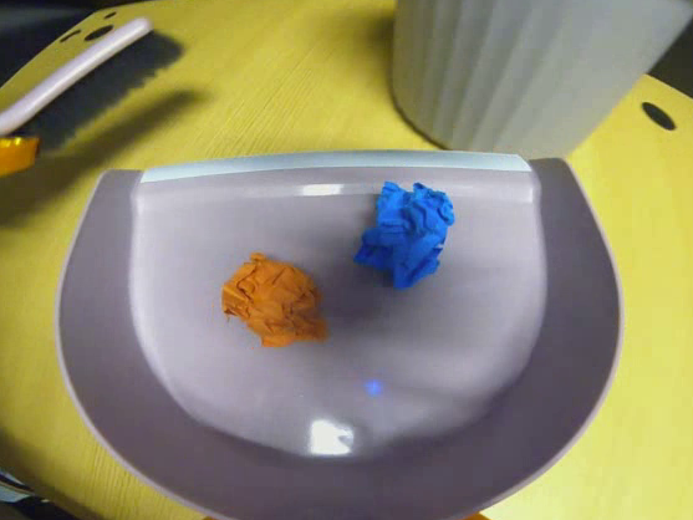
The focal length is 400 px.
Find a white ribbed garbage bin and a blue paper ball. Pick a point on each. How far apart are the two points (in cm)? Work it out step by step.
White ribbed garbage bin: pixel (520, 36), depth ≈ 13.4 cm
Blue paper ball: pixel (406, 234), depth ≈ 15.0 cm
Difference in the image plane ≈ 13.4 cm
Depth difference = 15.0 - 13.4 = 1.6 cm
Distance = sqrt(difference in the image plane^2 + depth difference^2) = sqrt(13.4^2 + 1.6^2) = 13.5 cm
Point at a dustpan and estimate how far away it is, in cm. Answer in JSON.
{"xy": [341, 347], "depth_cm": 14.9}
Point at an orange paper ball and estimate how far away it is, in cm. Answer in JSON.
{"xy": [274, 301], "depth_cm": 15.0}
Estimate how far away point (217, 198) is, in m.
0.160
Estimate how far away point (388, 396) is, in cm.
14.4
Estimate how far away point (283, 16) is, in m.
0.380
